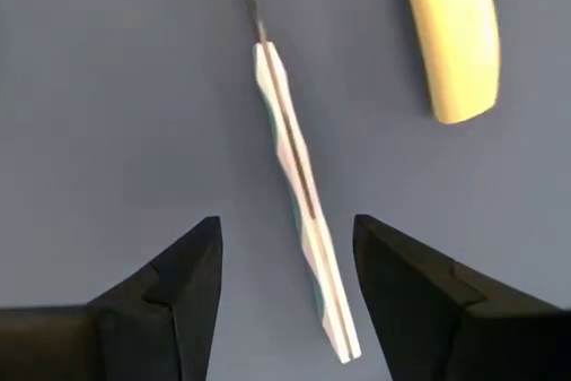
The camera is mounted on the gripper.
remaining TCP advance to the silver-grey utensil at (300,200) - 22 mm
